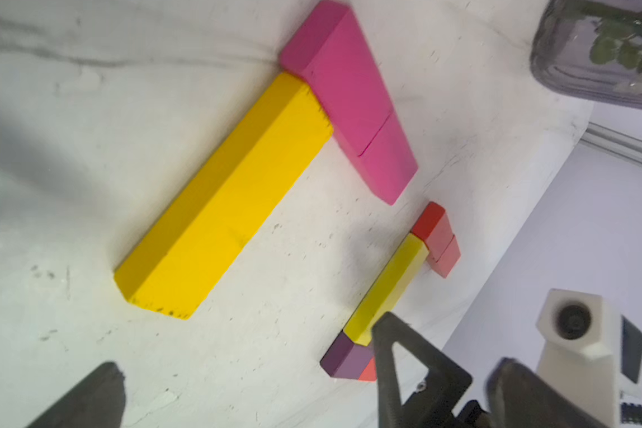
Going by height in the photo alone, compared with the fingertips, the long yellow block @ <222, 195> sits higher.
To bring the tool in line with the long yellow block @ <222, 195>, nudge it left.
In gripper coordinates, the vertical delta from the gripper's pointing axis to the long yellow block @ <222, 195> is 0.023 m up.
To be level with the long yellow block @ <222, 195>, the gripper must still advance 0.049 m.
